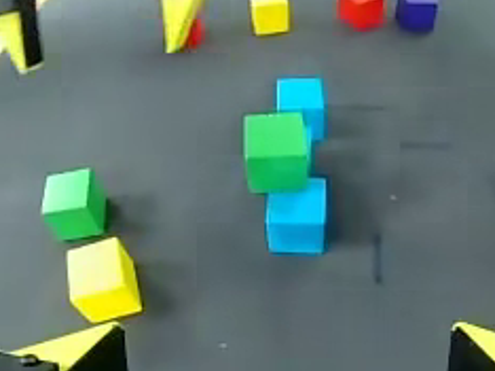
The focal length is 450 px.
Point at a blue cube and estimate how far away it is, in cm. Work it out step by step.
Pixel: (297, 215)
Edges: (297, 191), (297, 253)
Span in pixels = 253 - 191 = 62 px
Real span ~ 3.4 cm
Depth = focal length * real span / span in pixels = 450 * 3.4 / 62 = 24.7 cm
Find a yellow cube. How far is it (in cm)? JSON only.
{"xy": [104, 285], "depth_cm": 19.7}
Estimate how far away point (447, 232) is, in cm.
25.2
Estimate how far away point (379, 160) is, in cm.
28.9
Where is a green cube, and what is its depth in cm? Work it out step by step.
Pixel: (273, 136)
Edges: (277, 113), (277, 191)
Span in pixels = 191 - 113 = 78 px
Real span ~ 4.0 cm
Depth = focal length * real span / span in pixels = 450 * 4.0 / 78 = 23.1 cm
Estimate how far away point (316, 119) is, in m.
0.285
